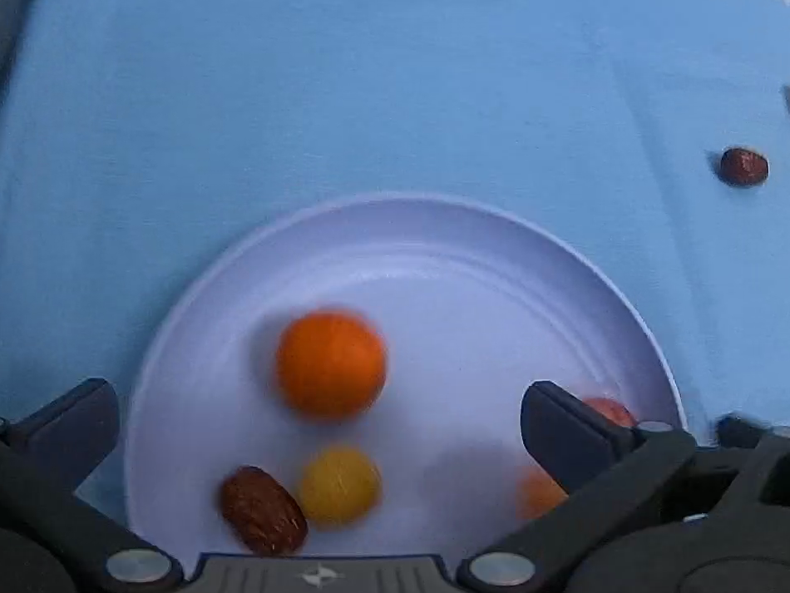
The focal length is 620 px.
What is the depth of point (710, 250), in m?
0.272
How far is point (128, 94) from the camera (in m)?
0.283
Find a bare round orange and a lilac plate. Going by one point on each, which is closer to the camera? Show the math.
Bare round orange: at (331, 354), depth ≈ 19.2 cm
Lilac plate: at (478, 302), depth ≈ 23.6 cm
Comparison: 19.2 < 23.6
Closer: bare round orange
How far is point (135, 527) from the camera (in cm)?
16.6
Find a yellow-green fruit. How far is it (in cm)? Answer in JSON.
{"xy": [340, 481], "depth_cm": 18.4}
